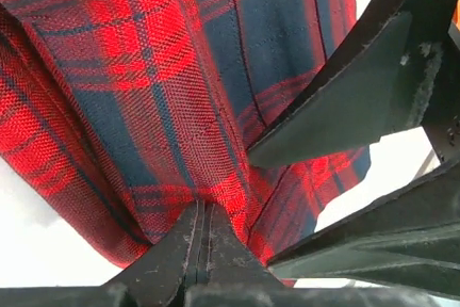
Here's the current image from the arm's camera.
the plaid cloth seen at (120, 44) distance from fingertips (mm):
66
